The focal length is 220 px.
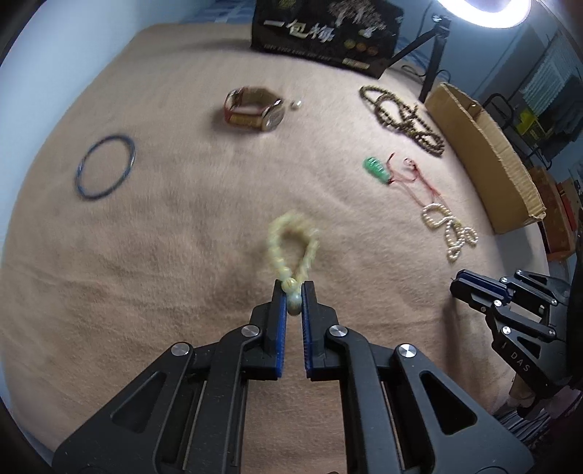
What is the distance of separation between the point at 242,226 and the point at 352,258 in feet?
0.27

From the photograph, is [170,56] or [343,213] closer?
[343,213]

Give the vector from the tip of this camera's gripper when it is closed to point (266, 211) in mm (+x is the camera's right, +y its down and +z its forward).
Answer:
(-19, -48, 32)

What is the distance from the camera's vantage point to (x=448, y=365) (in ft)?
0.45

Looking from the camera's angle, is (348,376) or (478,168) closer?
(348,376)

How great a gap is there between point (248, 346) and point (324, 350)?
0.03 metres

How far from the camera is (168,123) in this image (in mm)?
179

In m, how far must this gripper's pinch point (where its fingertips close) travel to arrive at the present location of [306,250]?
0.03

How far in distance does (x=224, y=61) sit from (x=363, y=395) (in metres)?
0.37

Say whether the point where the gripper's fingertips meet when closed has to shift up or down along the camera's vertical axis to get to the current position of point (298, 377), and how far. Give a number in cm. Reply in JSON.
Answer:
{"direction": "down", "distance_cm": 6.0}

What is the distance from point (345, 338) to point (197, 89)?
0.904ft

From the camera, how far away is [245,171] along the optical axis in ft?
0.57

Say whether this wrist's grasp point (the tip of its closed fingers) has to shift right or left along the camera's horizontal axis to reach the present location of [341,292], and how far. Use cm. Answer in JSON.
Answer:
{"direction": "right", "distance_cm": 3.5}

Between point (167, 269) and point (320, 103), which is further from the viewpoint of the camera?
point (320, 103)

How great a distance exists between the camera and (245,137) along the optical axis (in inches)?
7.39

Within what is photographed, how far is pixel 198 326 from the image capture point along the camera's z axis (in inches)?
4.84

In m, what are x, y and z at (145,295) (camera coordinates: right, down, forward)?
(-0.098, 0.044, 0.122)

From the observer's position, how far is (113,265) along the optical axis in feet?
0.40

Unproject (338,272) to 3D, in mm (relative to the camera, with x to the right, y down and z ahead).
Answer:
(33, 30, 156)

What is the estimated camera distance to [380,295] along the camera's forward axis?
15.5 cm

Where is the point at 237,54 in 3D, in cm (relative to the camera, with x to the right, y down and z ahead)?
(-8.5, -27.2, 26.1)

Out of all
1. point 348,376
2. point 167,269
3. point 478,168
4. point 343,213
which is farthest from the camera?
point 478,168

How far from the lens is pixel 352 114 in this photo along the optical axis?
0.24 meters

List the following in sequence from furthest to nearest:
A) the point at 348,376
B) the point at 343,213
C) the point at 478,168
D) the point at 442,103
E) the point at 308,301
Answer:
the point at 442,103, the point at 478,168, the point at 343,213, the point at 308,301, the point at 348,376

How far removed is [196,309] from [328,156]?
0.17m

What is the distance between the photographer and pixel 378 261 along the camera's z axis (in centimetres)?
16.5

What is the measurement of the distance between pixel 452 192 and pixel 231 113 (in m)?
0.26
